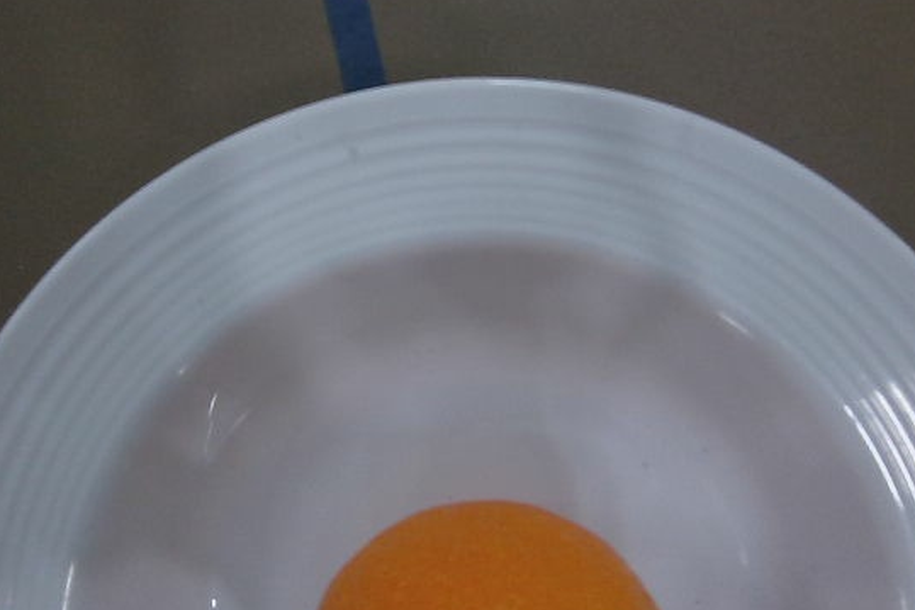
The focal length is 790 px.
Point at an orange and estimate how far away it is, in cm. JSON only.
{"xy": [489, 578], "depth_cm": 13.2}
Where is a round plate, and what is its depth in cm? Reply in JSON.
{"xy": [572, 299], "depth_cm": 15.6}
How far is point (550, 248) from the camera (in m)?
0.150
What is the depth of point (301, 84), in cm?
18.1
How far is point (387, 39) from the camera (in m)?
0.181
